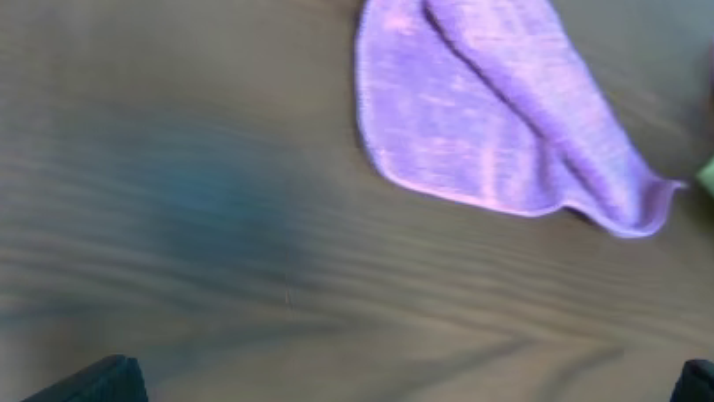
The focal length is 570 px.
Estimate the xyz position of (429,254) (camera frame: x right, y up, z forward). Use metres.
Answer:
(0.039, -0.029, 0.305)

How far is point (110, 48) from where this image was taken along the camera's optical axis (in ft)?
0.85

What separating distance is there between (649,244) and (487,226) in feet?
0.52

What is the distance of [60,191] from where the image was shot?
0.23m

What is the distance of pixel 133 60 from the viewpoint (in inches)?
10.34

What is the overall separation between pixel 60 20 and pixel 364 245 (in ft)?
0.55

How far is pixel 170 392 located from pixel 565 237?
0.25 meters

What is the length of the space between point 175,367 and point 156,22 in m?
0.16

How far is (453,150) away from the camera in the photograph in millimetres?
337

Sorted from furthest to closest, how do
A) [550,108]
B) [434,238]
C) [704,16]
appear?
[704,16]
[550,108]
[434,238]

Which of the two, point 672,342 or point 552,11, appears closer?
point 672,342

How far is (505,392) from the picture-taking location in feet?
0.97

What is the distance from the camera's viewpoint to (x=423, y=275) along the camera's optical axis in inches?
11.70

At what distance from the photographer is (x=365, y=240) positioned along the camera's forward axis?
11.34 inches

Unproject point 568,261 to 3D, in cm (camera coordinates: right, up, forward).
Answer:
(13.5, -3.9, 35.6)

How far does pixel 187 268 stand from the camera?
0.24 meters

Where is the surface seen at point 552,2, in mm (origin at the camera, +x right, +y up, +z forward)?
(162, 164, 458)

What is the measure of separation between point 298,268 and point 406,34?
0.557 feet

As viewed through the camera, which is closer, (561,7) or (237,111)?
(237,111)

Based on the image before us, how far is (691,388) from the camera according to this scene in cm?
8.6

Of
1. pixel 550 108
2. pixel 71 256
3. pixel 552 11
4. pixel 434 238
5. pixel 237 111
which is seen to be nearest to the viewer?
pixel 71 256

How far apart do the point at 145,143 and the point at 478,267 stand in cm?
18.3

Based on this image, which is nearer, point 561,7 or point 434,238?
point 434,238
